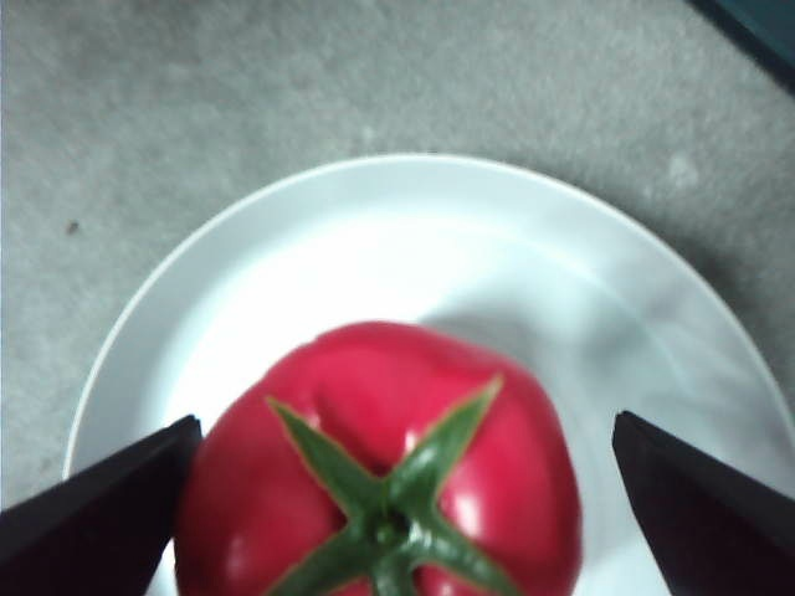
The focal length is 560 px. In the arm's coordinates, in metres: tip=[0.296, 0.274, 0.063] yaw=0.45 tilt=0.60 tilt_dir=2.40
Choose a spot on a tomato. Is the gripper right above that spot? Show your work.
Tomato: at (393, 460)
Where the gripper would land: (411, 430)
Gap right in the picture ≈ 0.004 m
Gap up in the picture ≈ -0.003 m
Picture right, in the arm's axes = (cos(yaw), sin(yaw)) = (cos(0.45), sin(0.45)) = (0.900, 0.435)
Picture up, in the arm's axes = (-sin(yaw), cos(yaw)) = (-0.435, 0.900)
Move = gap right × picture right + gap up × picture up = 0.004 × (0.900, 0.435) + (-0.003) × (-0.435, 0.900) = (0.005, -0.001) m
Goal = tip + move = (0.296, 0.274) + (0.005, -0.001) = (0.301, 0.273) m
Length of the move = √(0.005² + (-0.001)²) = 0.005 m
Lined up (within 0.02 m)? 0.005 < 0.02, so yes
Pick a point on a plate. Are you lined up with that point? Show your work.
Plate: at (498, 255)
Where the gripper would land: (411, 430)
Gap right in the picture ≈ 0.018 m
Gap up in the picture ≈ 0.046 m
Picture right, in the arm's axes = (cos(yaw), sin(yaw)) = (cos(0.45), sin(0.45)) = (0.900, 0.435)
Picture up, in the arm's axes = (-sin(yaw), cos(yaw)) = (-0.435, 0.900)
Move = gap right × picture right + gap up × picture up = 0.018 × (0.900, 0.435) + 0.046 × (-0.435, 0.900) = (-0.004, 0.049) m
Goal = tip + move = (0.296, 0.274) + (-0.004, 0.049) = (0.292, 0.323) m
Length of the move = √((-0.004)² + 0.049²) = 0.049 m
Lined up (within 0.02 m)? 0.049 ≥ 0.02, so no
